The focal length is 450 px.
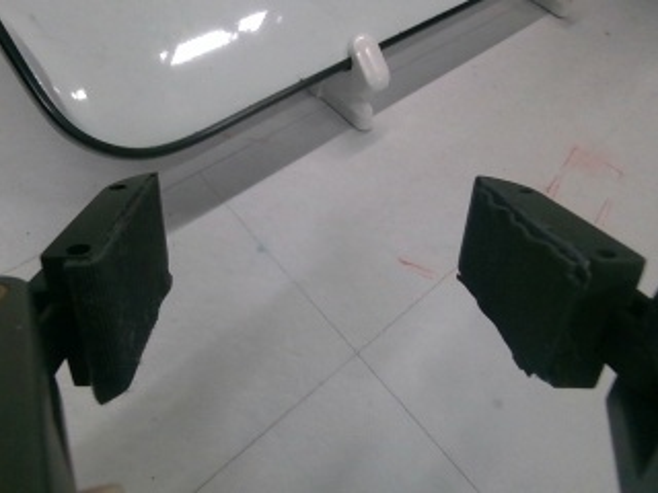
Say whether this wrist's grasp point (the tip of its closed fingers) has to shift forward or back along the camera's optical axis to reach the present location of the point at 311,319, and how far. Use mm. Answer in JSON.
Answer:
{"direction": "forward", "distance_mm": 44}

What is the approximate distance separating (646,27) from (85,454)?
369 mm

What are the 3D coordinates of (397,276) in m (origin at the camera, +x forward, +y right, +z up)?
(0.167, 0.025, -0.011)

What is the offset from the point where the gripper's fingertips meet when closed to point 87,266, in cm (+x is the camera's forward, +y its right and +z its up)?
(-3.7, -3.5, -0.8)

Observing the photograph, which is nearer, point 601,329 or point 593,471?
point 601,329

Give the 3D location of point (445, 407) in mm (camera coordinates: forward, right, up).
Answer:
(145, 36, -51)

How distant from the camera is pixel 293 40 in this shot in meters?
0.162

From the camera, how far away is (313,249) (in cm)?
16.6

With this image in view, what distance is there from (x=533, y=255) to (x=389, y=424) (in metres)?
0.077

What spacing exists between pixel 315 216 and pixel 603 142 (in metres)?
0.154

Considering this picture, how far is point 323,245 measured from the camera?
168mm

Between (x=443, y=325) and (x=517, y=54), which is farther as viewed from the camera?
(x=517, y=54)

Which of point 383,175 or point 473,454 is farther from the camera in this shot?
point 383,175

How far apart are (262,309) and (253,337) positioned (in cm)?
1.1

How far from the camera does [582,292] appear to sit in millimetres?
78

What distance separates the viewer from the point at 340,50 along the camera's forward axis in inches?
6.83

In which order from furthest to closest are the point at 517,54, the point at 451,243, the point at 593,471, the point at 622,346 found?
the point at 517,54 > the point at 451,243 > the point at 593,471 > the point at 622,346

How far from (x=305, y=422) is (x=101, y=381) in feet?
0.235

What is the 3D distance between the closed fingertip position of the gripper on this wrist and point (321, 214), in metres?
0.068

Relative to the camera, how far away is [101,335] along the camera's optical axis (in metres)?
0.075

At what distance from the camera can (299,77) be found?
164 millimetres

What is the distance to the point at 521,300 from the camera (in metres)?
0.092

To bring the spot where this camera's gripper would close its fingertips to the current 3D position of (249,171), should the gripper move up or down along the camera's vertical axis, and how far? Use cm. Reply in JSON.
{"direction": "up", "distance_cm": 2.6}

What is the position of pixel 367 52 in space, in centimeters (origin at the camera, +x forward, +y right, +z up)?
(17.5, 1.4, 7.6)

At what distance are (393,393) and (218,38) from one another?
0.130 meters

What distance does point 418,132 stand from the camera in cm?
20.9

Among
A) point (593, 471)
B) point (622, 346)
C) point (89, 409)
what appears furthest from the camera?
point (593, 471)
